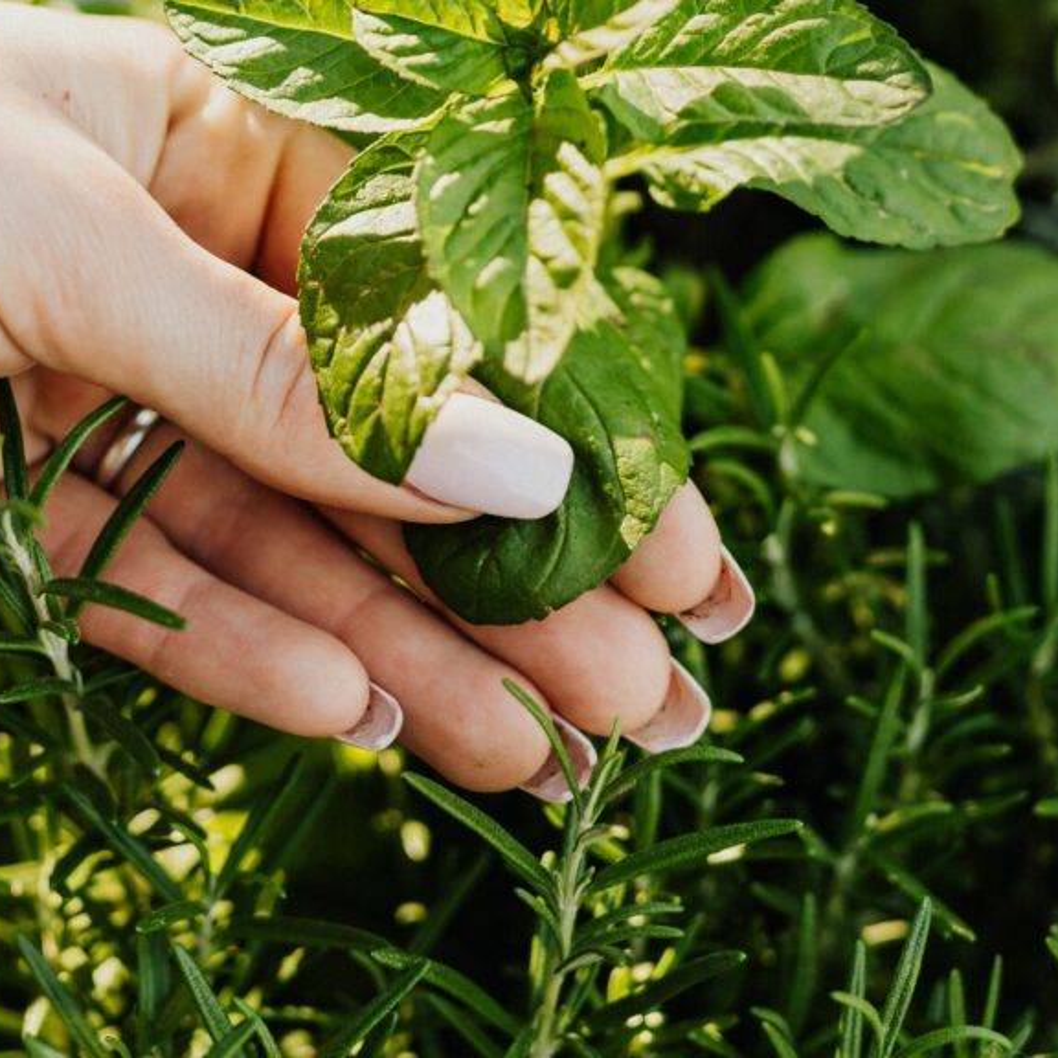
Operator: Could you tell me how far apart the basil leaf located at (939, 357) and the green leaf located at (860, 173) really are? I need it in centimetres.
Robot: 6.4
